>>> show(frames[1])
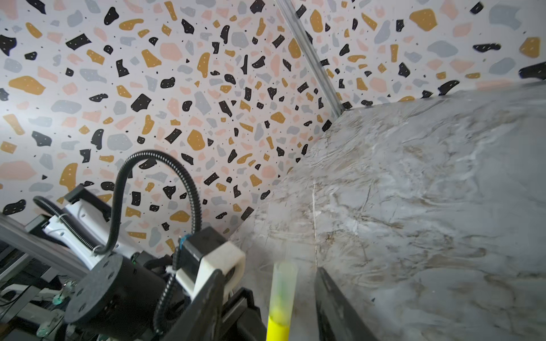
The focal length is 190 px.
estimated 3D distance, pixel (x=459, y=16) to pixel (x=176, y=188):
85.0 cm.
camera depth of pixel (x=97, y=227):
31.3 cm.
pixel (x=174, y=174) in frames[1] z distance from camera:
64.6 cm.
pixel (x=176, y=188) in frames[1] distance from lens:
65.4 cm.
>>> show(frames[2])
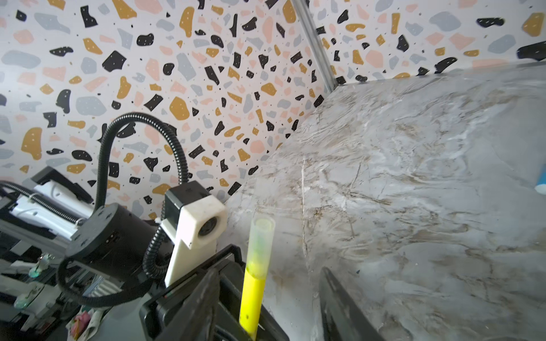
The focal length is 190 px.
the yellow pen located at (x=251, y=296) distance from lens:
13.1 cm.
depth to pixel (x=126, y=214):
20.5 cm.
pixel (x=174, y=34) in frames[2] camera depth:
56.0 cm.
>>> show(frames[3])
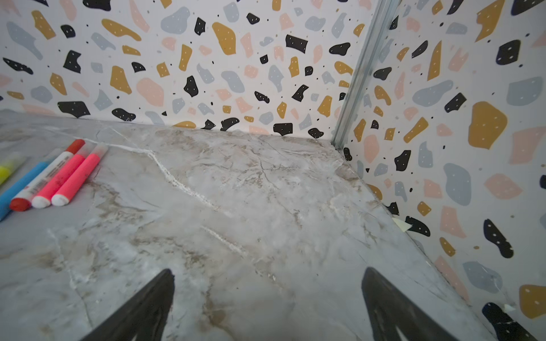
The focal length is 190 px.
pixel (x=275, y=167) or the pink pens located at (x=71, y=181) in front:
The pink pens located at (x=71, y=181).
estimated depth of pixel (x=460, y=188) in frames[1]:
32.3 cm.
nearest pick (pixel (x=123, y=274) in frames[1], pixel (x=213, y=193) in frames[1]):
Pixel (x=123, y=274) in frames[1].
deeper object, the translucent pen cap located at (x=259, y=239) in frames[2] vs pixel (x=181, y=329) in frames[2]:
The translucent pen cap located at (x=259, y=239) in frames[2].
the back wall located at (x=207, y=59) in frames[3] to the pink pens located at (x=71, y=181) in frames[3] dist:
32.7 cm.
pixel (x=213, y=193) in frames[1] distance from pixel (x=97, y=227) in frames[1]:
39.8 cm.
